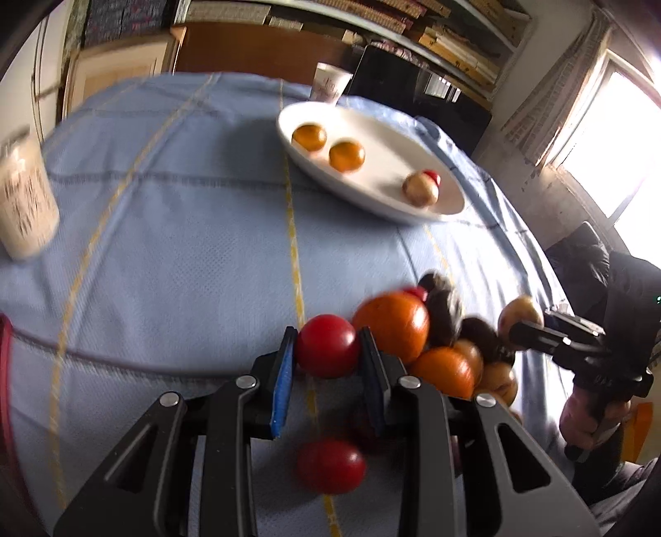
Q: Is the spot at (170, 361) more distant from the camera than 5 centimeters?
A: Yes.
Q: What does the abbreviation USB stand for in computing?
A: Universal Serial Bus
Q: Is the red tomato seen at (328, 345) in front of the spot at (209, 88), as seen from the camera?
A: Yes.
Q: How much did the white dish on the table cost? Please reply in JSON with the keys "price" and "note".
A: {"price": null, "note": "The photo doesn't show what the dish cost, so I can't tell."}
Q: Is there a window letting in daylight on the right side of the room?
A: Yes, a bright window is visible on the right.
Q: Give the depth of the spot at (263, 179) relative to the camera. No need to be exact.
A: 22 centimeters.
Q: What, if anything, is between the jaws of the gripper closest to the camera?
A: The gripper has a round, shiny red item that looks like a tomato between its jaws.
